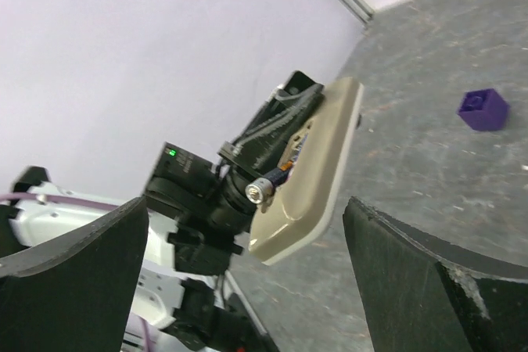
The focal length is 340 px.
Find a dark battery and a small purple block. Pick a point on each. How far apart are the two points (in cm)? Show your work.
Dark battery: pixel (269, 184), depth ~ 16.6 cm
Small purple block: pixel (483, 108), depth ~ 38.4 cm
Offset in the image plane ~ 26.9 cm
Depth offset = 38.4 - 16.6 = 21.8 cm
Total distance = sqrt(offset in the image plane**2 + depth offset**2) = sqrt(26.9**2 + 21.8**2) = 34.6 cm
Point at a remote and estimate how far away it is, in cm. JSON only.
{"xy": [314, 172], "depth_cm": 15.1}
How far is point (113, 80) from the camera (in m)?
0.73
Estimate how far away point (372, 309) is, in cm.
11.5
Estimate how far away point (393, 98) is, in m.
0.58
